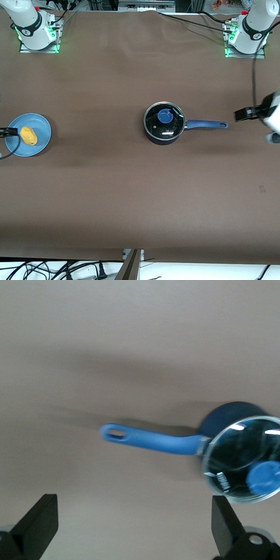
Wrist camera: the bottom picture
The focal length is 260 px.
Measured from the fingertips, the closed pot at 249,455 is 32.4 cm away.
